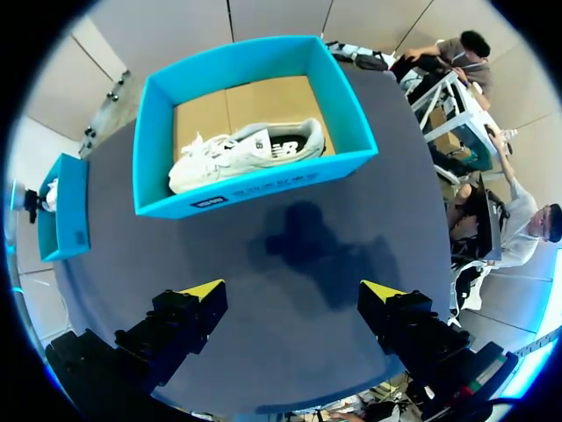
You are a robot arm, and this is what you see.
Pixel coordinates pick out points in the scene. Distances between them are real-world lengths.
point (387, 200)–point (279, 142) distance: 27.0 cm
point (418, 261)-point (174, 178) closer to camera: point (174, 178)
further back: point (168, 222) or point (185, 211): point (168, 222)
which farther point (387, 200) vs point (279, 142): point (387, 200)
depth of point (308, 254): 36.2 cm
